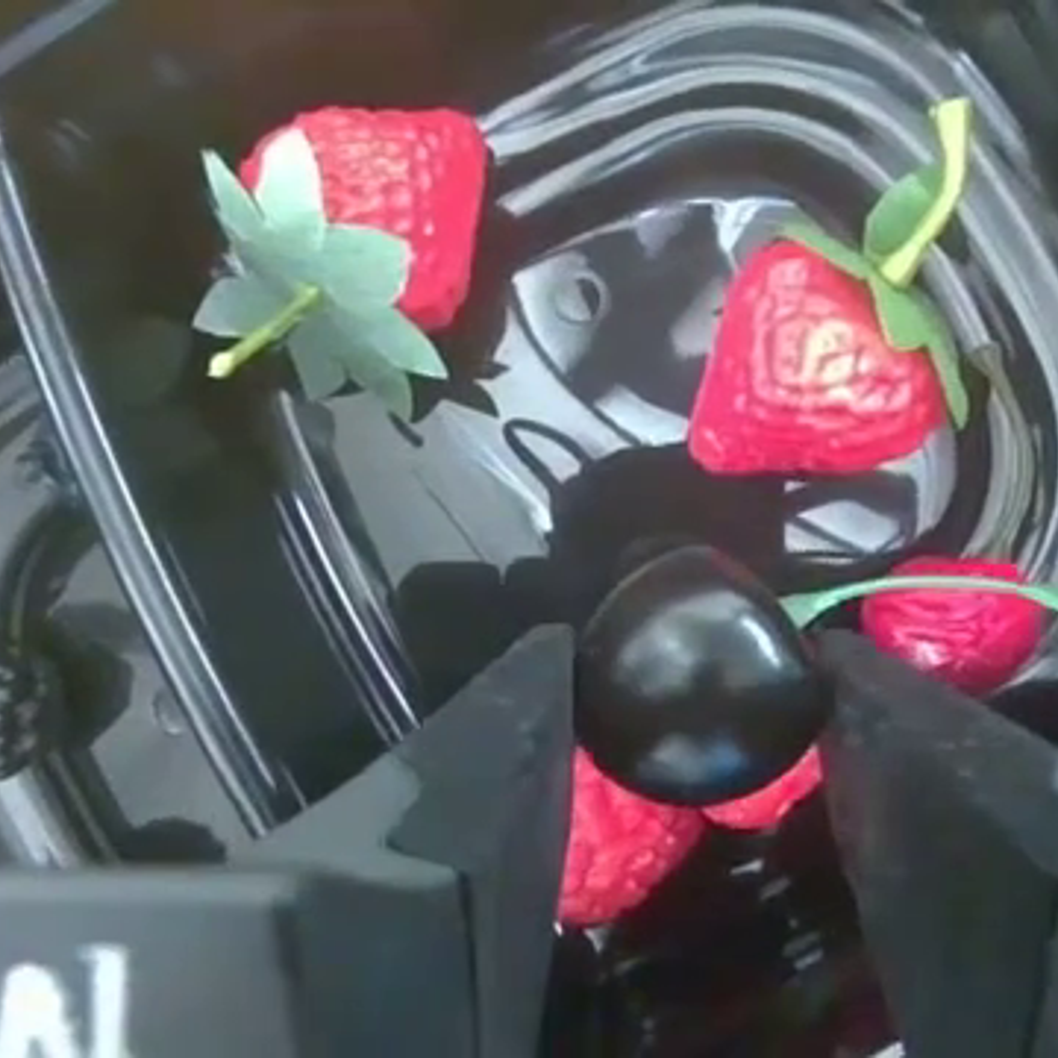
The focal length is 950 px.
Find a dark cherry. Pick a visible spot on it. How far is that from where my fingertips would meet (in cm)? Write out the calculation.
Where the fingertips would meet: pixel (707, 686), depth ≈ 10.9 cm
Dark cherry: pixel (697, 674), depth ≈ 9.4 cm
Forward = object depth − fingertip depth = 9.4 − 10.9 = -1.5 cm
Right of the fingertips ≈ -0.2 cm
Down from the fingertips ≈ -0.4 cm
Total distance = √(forward² + right² + down²) = √((-1.5)² + (-0.2)² + (-0.4)²) = 1.6 cm
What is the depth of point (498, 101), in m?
0.14
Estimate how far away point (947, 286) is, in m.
0.13
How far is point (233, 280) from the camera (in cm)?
12.8
